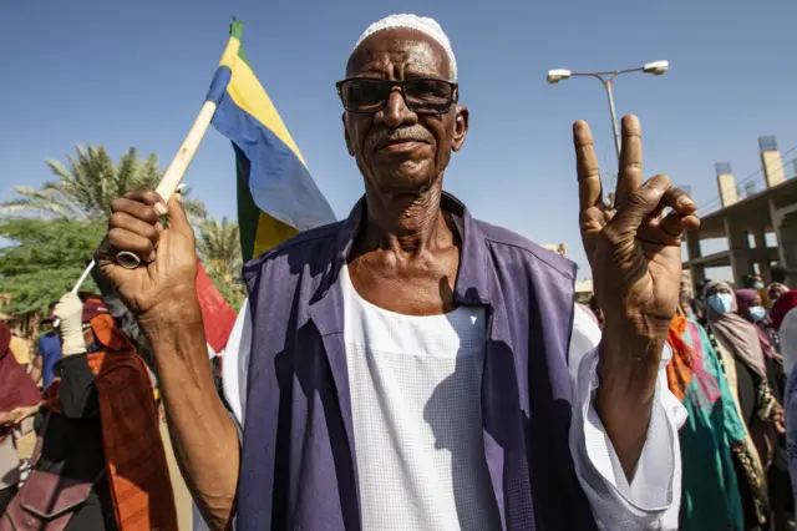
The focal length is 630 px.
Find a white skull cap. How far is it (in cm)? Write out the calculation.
Pixel: (417, 26)
Endpoints: (371, 24), (450, 45)
Size in the image = √((450 − 371)² + (45 − 24)²) = 82 px
True size ≈ 10.3 cm
Depth = focal length × true size / size in the image = 630 × 10.3 / 82 = 79.1 cm
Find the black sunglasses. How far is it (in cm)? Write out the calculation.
Pixel: (410, 92)
Endpoints: (338, 94), (457, 95)
Size in the image = √((457 − 338)² + (95 − 94)²) = 119 px
True size ≈ 14.6 cm
Depth = focal length × true size / size in the image = 630 × 14.6 / 119 = 77.3 cm
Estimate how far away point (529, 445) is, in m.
0.674
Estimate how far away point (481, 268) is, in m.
0.739
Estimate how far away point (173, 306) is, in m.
0.667
